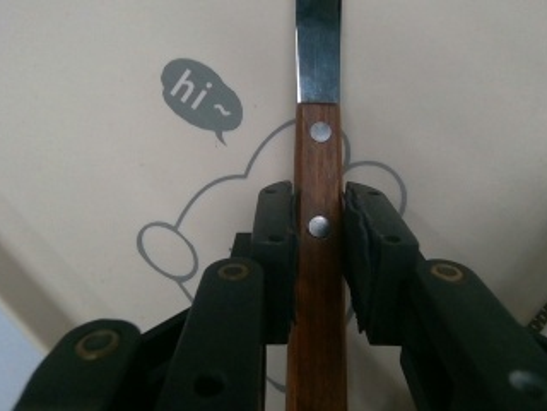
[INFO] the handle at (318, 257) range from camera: 9.1 cm
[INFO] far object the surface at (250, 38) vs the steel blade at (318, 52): the surface at (250, 38)
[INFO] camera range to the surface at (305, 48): 10.1 cm
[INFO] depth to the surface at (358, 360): 10.7 cm
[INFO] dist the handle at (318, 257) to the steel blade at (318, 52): 5.6 cm
